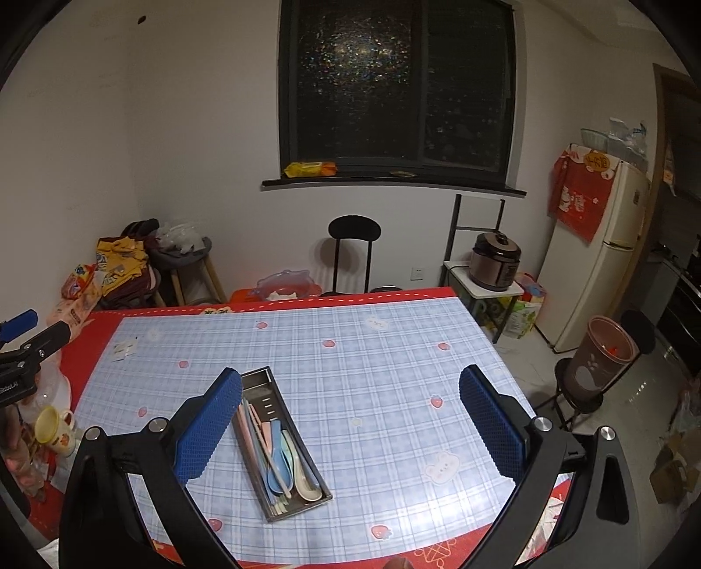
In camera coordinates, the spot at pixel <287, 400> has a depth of 19.0 inches.
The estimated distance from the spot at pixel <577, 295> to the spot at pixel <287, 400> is 69.6 inches.
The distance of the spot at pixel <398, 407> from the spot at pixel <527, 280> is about 68.8 inches.
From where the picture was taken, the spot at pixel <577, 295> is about 49.7 inches away.
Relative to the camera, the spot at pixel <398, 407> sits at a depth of 18.6 inches.
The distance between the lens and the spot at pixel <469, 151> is 54.3 inches.
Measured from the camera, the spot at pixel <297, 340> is 24.3 inches away.
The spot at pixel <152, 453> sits 2.0 inches from the camera.
